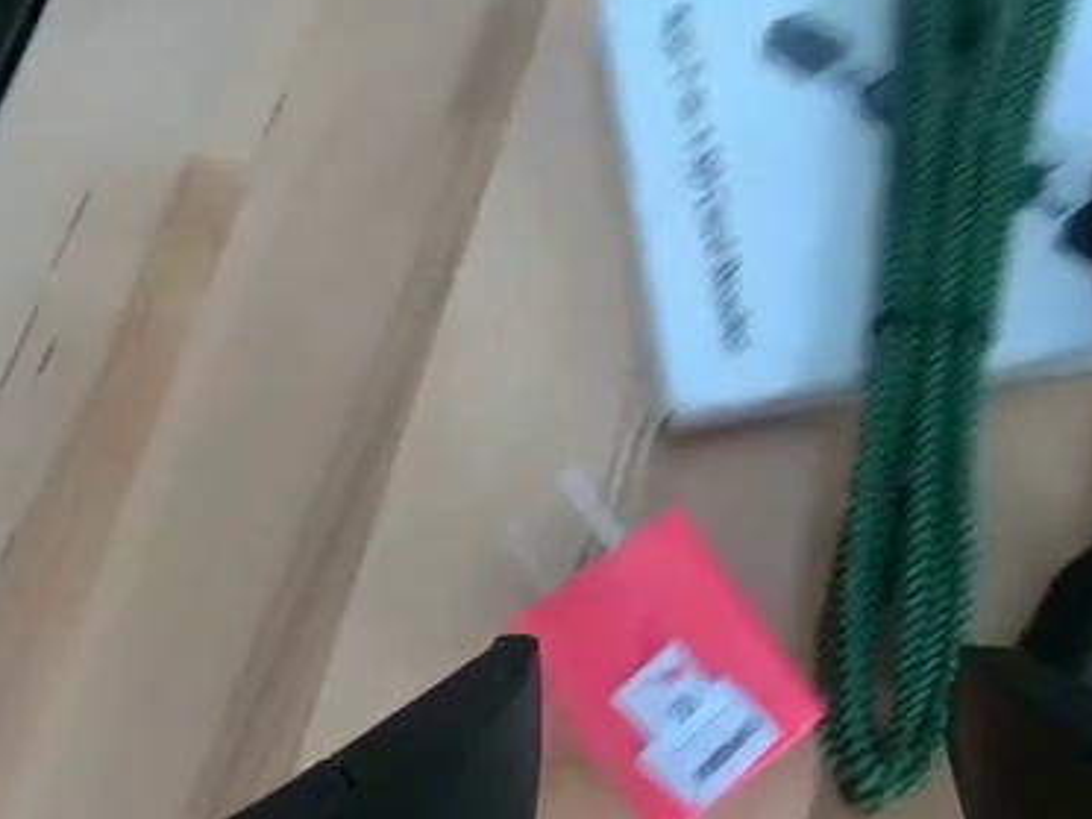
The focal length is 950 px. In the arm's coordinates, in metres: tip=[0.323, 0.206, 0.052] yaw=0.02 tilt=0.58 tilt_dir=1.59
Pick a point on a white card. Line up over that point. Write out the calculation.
White card: pixel (782, 236)
Going straight down, the gripper lands at: (744, 684)
Error right in the image ≈ 0.010 m
Error up in the image ≈ 0.078 m
Image right, in the arm's axes = (cos(yaw), sin(yaw)) = (cos(0.02), sin(0.02)) = (1.000, 0.020)
Image up, in the arm's axes = (-sin(yaw), cos(yaw)) = (-0.020, 1.000)
Move = error right × image right + error up × image up = 0.010 × (1.000, 0.020) + 0.078 × (-0.020, 1.000) = (0.008, 0.078) m
Goal = tip + move = (0.323, 0.206) + (0.008, 0.078) = (0.331, 0.284) m
Length of the move = √(0.008² + 0.078²) = 0.078 m
Lined up before moving (within 0.02 m)? 0.078 ≥ 0.02, so no
